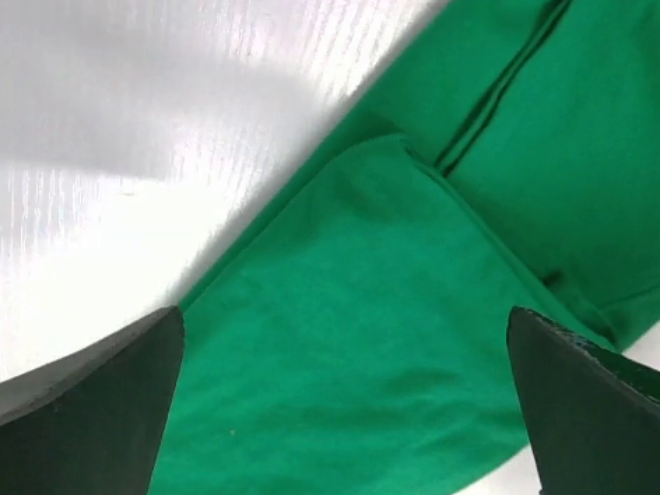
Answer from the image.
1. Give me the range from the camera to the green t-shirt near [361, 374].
I'd estimate 24.4 centimeters.
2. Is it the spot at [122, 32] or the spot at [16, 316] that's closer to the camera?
the spot at [122, 32]
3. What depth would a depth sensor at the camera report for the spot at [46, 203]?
It's roughly 17.6 centimeters from the lens.
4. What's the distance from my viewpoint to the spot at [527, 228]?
That's 22.6 centimeters.
